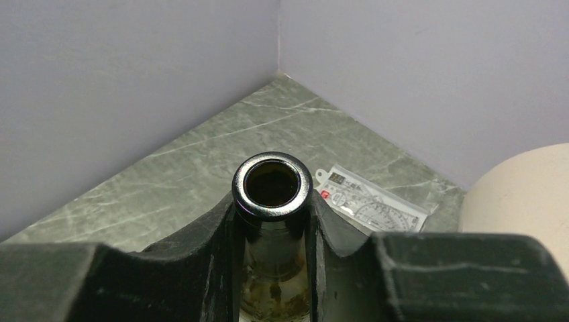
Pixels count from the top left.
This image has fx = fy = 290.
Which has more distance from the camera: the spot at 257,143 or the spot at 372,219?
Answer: The spot at 257,143.
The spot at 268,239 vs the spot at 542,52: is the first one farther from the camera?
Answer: No.
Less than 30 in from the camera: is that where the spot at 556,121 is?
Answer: Yes.
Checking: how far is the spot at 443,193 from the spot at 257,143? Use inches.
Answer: 13.8 in.
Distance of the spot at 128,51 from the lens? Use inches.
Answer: 18.2 in.
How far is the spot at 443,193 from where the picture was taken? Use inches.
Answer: 19.8 in.
